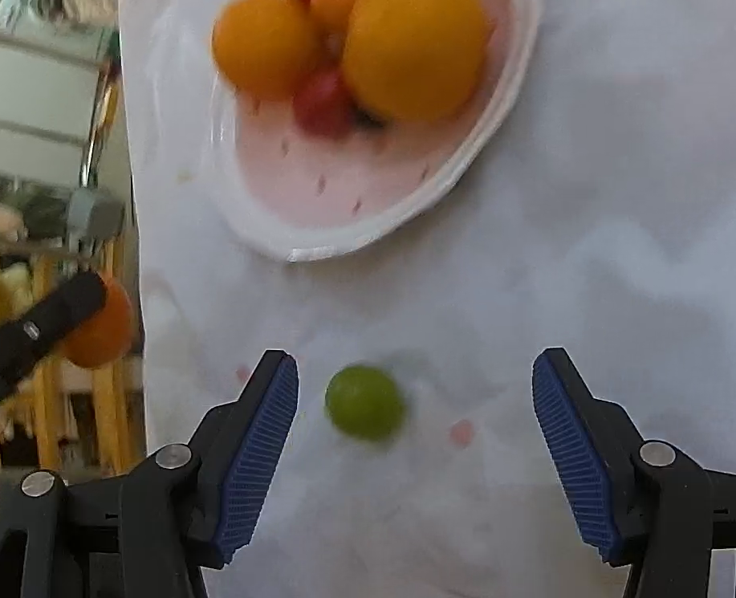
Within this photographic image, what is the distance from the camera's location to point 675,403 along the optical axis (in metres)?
0.118

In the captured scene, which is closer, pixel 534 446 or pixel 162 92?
pixel 534 446

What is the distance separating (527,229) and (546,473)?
83mm

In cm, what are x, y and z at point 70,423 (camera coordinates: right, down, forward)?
(-127.4, 56.7, 180.0)

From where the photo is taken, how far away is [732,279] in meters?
0.113

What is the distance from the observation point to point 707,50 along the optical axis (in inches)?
4.53

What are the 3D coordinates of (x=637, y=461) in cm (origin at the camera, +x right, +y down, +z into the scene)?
(4.6, 3.0, 7.4)

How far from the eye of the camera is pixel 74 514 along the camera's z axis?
73 millimetres

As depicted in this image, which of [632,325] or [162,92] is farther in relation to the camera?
[162,92]

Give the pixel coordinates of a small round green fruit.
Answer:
(364, 400)

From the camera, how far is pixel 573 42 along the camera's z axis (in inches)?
5.94

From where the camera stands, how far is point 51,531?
0.062 m

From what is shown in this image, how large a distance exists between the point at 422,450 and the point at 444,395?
24 mm

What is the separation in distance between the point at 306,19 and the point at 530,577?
254mm

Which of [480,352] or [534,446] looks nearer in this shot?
[534,446]

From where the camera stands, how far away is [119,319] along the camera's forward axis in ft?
0.635

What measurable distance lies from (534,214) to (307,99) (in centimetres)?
12.2

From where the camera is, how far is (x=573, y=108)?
0.499 feet
